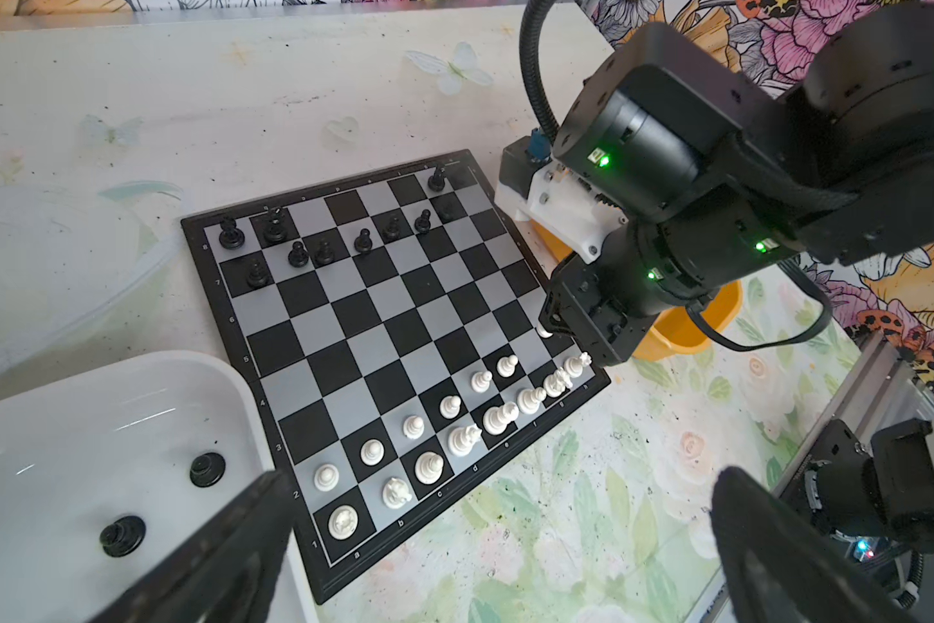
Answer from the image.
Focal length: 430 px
Query: To tow the square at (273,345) closer to the centre of the photo, which side of it should the rope be tied to, right or left?
Result: right
Query: Suppose the square gets bumped leftward in the photo. Does that move it toward the centre?
Result: no
